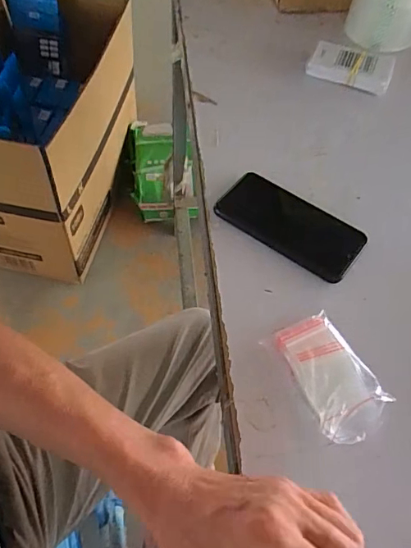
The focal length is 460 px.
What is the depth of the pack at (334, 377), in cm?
41.3
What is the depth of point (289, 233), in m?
0.504
